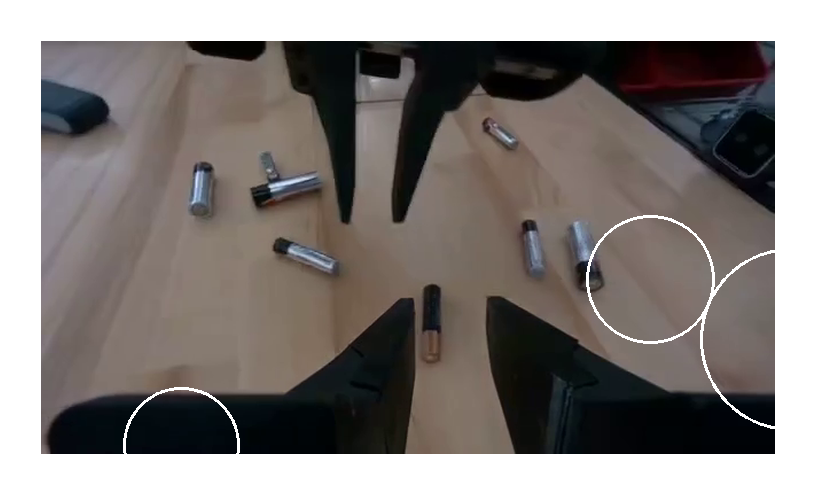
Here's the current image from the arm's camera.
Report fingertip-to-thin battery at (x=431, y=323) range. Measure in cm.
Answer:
The thin battery at (x=431, y=323) is 9.0 cm away.
